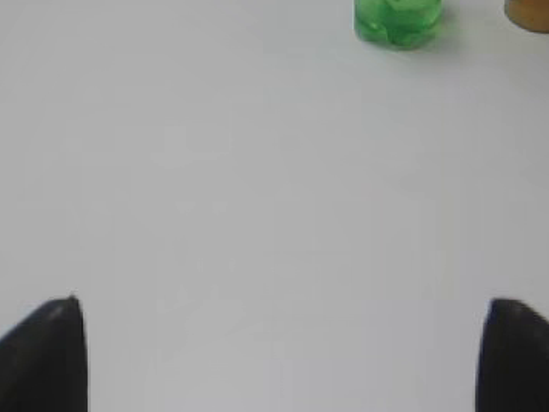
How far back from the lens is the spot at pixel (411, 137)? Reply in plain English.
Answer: Measured from the camera, the spot at pixel (411, 137) is 428mm away.
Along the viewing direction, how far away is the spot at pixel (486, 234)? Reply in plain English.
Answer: From the lens, the spot at pixel (486, 234) is about 385mm away.
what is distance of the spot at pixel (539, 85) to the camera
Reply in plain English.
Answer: The estimated depth of the spot at pixel (539, 85) from the camera is 457mm.
